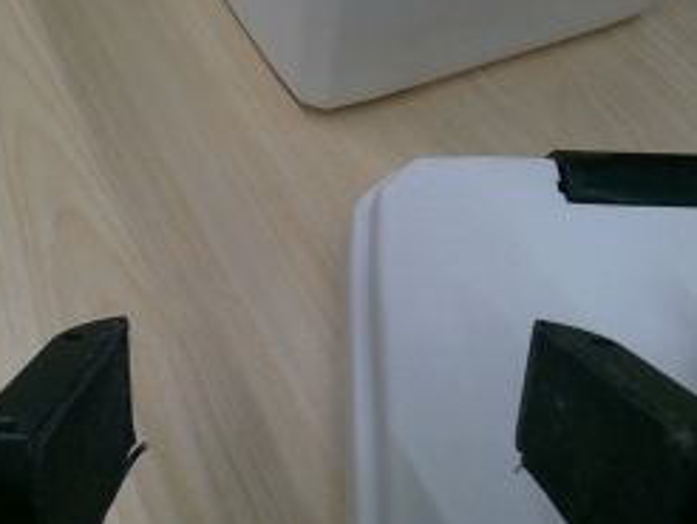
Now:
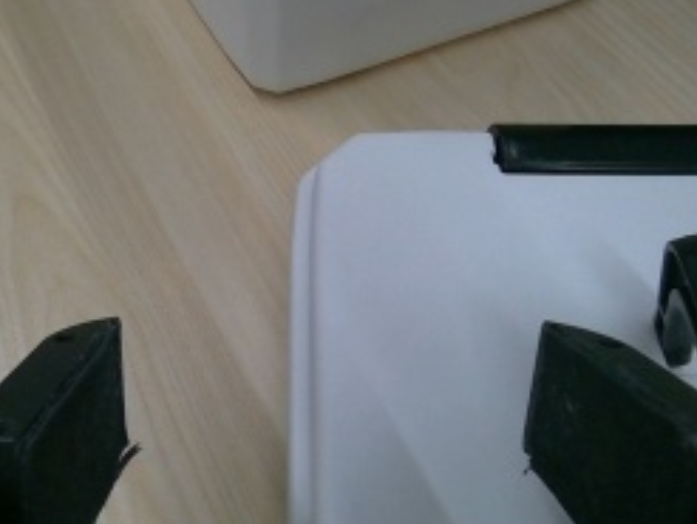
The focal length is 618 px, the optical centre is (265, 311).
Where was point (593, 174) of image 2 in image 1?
[661, 205]
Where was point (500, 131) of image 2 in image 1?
[563, 158]
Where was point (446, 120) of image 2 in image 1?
[497, 142]
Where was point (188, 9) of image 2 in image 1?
[230, 20]
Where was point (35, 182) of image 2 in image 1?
[77, 196]
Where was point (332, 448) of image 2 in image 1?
[406, 490]
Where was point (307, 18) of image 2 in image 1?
[365, 36]
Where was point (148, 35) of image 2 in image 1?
[190, 46]
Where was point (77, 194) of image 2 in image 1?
[121, 209]
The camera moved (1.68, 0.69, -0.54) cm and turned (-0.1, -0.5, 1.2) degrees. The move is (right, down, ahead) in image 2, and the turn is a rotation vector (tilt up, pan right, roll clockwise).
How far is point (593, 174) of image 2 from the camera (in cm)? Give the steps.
Same point in image 1: (661, 205)
Lens distortion: small
With the camera's turn undone = (661, 205) rotated by (0.1, 0.5, -1.2) degrees = (666, 195)
Disparity in x = 666 - 593 = 73 px
Pixels from centre = 666 - 265 = 401 px
Depth = (focal length × move right - pixels from centre × move ahead) / disparity = (618 × 1.68 - 401 × (-0.54)) / 73 = (1038.24 - (-216.54)) / 73 = 1254.78 / 73 = 17.2 cm
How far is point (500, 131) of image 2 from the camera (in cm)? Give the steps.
Same point in image 1: (563, 158)
Lens distortion: small
With the camera's turn undone = (563, 158) rotated by (0.1, 0.5, -1.2) degrees = (567, 150)
Disparity in x = 567 - 500 = 67 px
Pixels from centre = 567 - 265 = 302 px
Depth = (focal length × move right - pixels from centre × move ahead) / disparity = (618 × 1.68 - 302 × (-0.54)) / 67 = (1038.24 - (-163.08)) / 67 = 1201.32 / 67 = 17.9 cm
